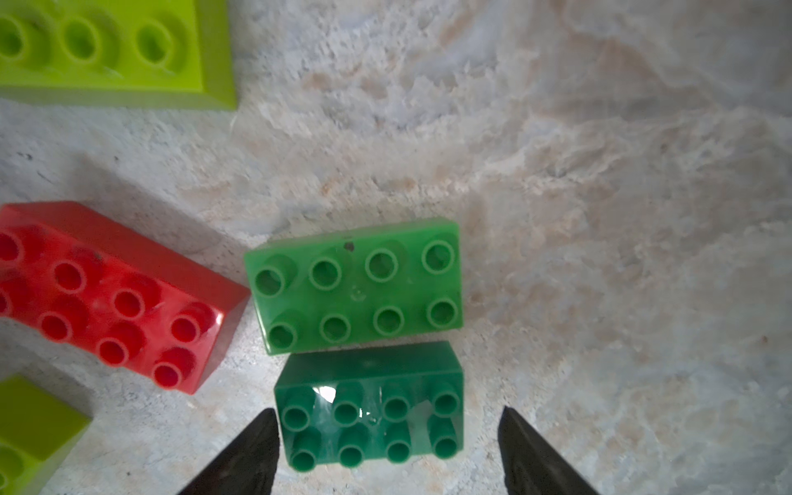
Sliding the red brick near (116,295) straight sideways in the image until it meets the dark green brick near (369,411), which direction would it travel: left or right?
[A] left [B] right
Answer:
B
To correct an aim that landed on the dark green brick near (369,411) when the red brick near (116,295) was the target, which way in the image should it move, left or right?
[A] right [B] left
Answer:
B
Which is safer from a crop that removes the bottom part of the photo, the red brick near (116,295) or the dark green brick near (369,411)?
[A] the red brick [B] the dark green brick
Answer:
A
